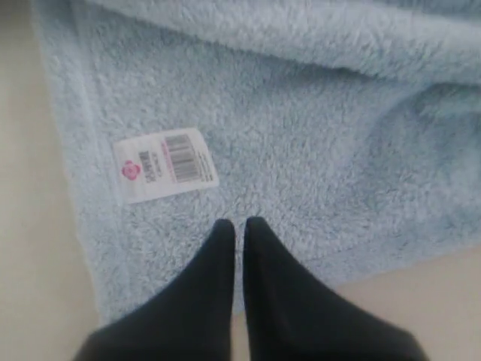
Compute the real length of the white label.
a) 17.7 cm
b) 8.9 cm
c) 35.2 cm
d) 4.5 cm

d)

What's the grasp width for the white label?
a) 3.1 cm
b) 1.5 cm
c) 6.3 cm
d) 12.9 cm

a)

